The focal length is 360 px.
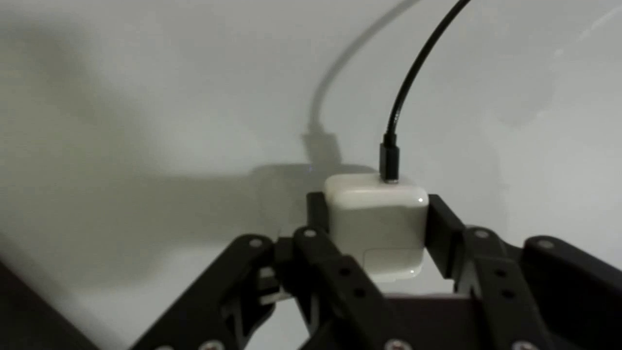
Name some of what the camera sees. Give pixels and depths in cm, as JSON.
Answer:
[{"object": "plug", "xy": [376, 229], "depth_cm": 15.3}, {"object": "connector", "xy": [388, 162], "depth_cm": 15.7}]

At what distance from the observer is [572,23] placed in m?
0.178

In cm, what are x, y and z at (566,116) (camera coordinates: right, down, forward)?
(12.8, -3.0, 17.9)

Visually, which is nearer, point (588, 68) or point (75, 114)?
point (588, 68)

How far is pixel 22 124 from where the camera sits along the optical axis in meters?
0.208

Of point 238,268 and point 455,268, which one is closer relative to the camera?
point 238,268

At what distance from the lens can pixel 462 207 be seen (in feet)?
0.604

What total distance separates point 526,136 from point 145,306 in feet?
0.738

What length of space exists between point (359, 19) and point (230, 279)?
150 mm

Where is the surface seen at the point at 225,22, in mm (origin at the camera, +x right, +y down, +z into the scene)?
(-47, -85, 195)

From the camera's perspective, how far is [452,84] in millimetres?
184

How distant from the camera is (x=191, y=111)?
0.198 metres

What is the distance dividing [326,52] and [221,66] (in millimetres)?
58

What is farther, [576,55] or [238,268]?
[576,55]

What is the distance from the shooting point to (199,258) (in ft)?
0.651

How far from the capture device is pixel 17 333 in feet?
0.655

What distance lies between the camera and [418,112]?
18.6 cm

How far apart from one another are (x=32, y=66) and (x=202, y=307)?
0.671ft
